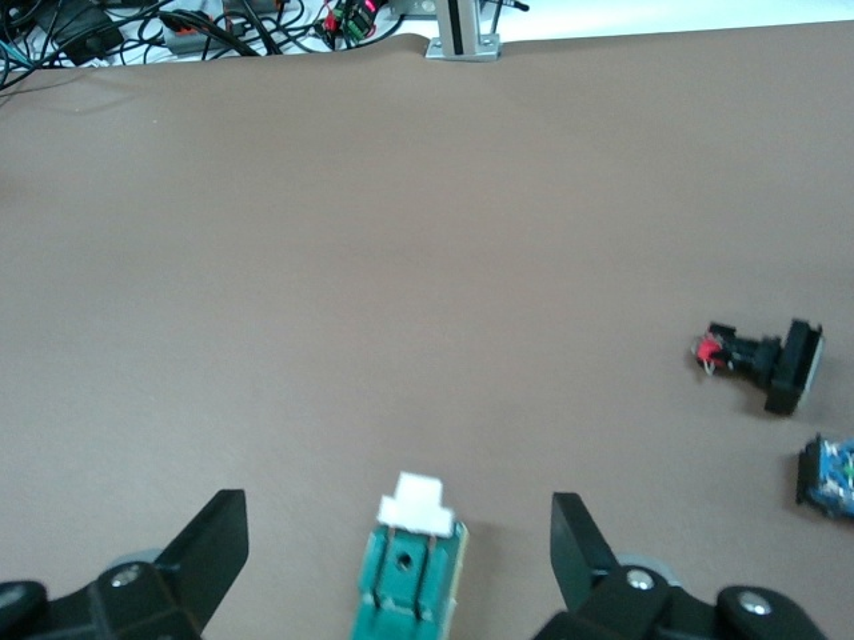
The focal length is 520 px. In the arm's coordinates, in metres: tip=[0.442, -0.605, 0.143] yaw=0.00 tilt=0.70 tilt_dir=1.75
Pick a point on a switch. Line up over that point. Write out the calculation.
Switch: at (407, 586)
Spot straight below the gripper: (445, 575)
Offset right in the image ≈ -0.018 m
Offset up in the image ≈ -0.005 m
Image right, in the arm's axes = (cos(yaw), sin(yaw)) = (cos(0.00), sin(0.00)) = (1.000, 0.000)
Image up, in the arm's axes = (-sin(yaw), cos(yaw)) = (0.000, 1.000)
Move = offset right × image right + offset up × image up = -0.018 × (1.000, 0.000) + (-0.005) × (0.000, 1.000) = (-0.018, -0.005) m
Goal = tip + move = (0.442, -0.605) + (-0.018, -0.005) = (0.424, -0.610) m
Length of the move = √((-0.018)² + (-0.005)²) = 0.019 m
Already lined up (within 0.02 m)? 0.019 < 0.02, so yes
